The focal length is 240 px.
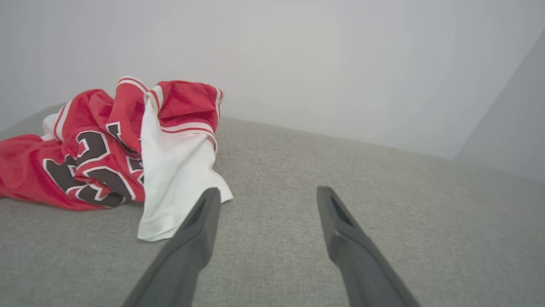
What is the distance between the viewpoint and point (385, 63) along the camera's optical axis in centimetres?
57.6

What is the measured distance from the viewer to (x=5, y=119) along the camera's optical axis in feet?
2.088

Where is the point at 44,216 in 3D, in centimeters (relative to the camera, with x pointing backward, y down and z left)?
(-20.7, 5.6, 20.2)

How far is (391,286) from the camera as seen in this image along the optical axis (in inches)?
2.40

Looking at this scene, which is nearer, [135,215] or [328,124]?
[135,215]

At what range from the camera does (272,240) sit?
0.735 ft

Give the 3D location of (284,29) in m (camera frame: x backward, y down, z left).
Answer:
(-0.530, -0.269, -0.025)

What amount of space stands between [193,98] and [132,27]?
0.417 metres

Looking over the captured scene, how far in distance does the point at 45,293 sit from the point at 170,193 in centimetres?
10.6

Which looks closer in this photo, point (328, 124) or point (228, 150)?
point (228, 150)

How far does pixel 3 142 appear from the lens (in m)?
0.225

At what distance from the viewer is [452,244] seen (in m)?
0.263

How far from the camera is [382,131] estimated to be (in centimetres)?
67.7

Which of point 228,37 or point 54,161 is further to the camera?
point 228,37

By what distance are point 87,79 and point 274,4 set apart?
0.482 m

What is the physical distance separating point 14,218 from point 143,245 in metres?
0.120

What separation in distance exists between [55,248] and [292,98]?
20.94 inches

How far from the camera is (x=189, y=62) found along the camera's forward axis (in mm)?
565

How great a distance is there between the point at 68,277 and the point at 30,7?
0.630 metres

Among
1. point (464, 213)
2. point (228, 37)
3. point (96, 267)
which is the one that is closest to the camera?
point (96, 267)

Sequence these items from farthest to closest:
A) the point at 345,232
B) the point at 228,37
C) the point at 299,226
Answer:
the point at 228,37 → the point at 299,226 → the point at 345,232

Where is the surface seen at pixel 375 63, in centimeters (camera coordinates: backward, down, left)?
(-57.6, -21.3, -24.2)

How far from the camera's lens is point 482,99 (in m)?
0.634
